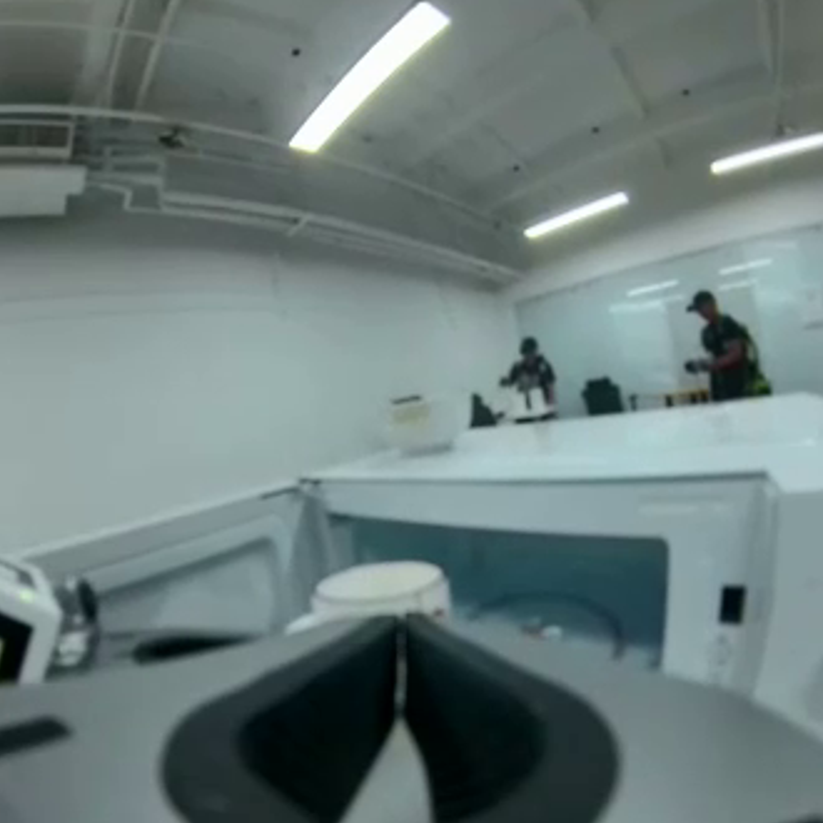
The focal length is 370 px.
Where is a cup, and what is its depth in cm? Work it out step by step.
Pixel: (382, 594)
Endpoints: (312, 600), (448, 584)
Size in pixels = sqrt((448 - 312)^2 + (600 - 584)^2) = 137 px
Real size: about 7.2 cm
Depth = focal length * real size / size in pixels = 370 * 7.2 / 137 = 19.4 cm
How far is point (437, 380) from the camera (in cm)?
443.4
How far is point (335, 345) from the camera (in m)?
3.584
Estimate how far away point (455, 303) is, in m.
4.859
